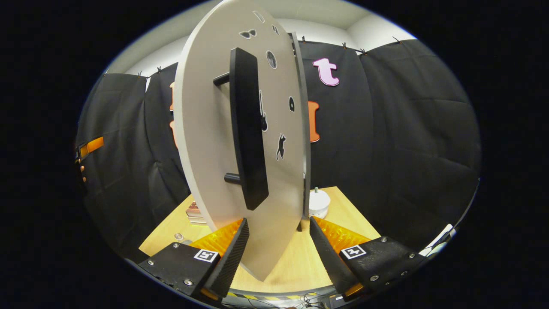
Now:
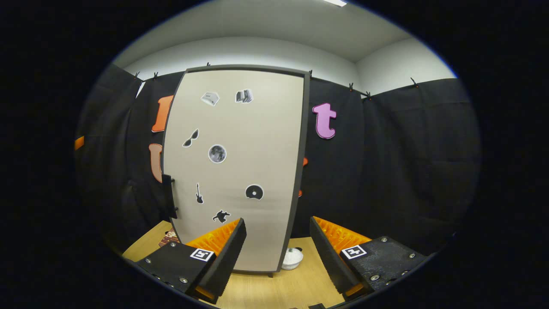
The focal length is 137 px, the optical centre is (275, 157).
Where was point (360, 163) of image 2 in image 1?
[369, 111]
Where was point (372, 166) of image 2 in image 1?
[382, 112]
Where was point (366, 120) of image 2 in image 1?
[366, 71]
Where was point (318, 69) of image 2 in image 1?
[310, 35]
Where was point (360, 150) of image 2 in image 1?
[367, 98]
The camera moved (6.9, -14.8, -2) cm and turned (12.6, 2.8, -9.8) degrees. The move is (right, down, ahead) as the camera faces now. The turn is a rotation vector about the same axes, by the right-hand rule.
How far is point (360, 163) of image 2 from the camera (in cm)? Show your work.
Match in image 1: (369, 111)
Lens distortion: too large to triangulate
Estimated depth ≈ 95.9 cm
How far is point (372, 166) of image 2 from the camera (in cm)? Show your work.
Match in image 1: (382, 112)
Lens distortion: too large to triangulate
Estimated depth ≈ 84.9 cm
